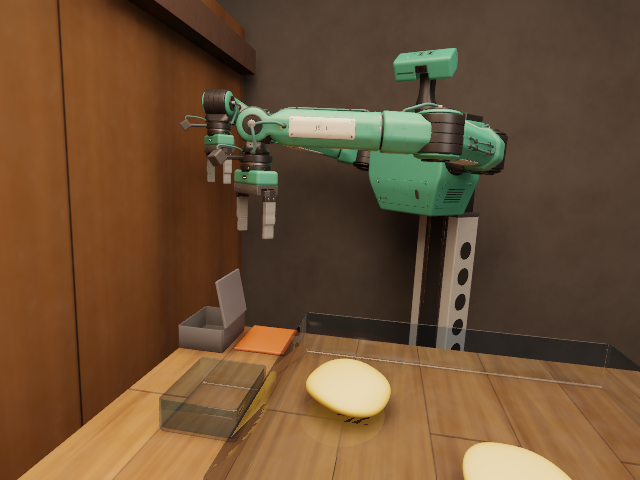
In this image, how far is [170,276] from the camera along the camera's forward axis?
131.5 centimetres

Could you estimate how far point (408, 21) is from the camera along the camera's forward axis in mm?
1662

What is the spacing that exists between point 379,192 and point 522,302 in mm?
875

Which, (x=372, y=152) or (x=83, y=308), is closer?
(x=83, y=308)

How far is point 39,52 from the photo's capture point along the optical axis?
0.776 m

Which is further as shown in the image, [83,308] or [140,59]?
[140,59]

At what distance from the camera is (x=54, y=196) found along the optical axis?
83.6 cm

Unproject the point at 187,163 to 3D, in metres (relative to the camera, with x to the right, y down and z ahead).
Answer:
(-0.450, -0.260, 1.369)

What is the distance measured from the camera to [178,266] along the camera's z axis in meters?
1.361

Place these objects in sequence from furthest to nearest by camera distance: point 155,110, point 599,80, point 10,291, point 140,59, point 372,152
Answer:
point 599,80 > point 372,152 > point 155,110 > point 140,59 > point 10,291

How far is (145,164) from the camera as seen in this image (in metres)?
1.136

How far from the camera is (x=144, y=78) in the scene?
1.102 meters

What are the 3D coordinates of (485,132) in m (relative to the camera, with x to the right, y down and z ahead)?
(0.412, -0.267, 1.002)

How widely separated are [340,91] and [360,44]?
0.205m

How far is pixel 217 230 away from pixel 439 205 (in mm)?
888

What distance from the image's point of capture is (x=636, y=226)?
1.636 m

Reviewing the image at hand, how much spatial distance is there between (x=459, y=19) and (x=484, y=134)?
0.940 m

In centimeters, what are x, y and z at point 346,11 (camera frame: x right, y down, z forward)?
(11.2, -96.2, 169.7)

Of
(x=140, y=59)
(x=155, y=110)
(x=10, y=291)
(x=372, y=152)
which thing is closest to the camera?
(x=10, y=291)

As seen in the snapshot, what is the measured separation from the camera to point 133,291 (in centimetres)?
112.6

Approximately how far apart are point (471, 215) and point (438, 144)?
2.387 ft

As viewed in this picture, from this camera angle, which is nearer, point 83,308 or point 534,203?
point 83,308

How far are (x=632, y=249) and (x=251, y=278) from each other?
165.1cm
